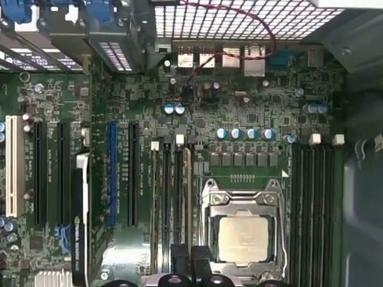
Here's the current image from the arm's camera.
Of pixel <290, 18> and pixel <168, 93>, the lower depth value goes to pixel <290, 18>.
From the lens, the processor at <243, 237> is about 273 millimetres away.
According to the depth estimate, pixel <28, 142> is 261 millimetres from the camera.
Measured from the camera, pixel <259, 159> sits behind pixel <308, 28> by 57 millimetres.
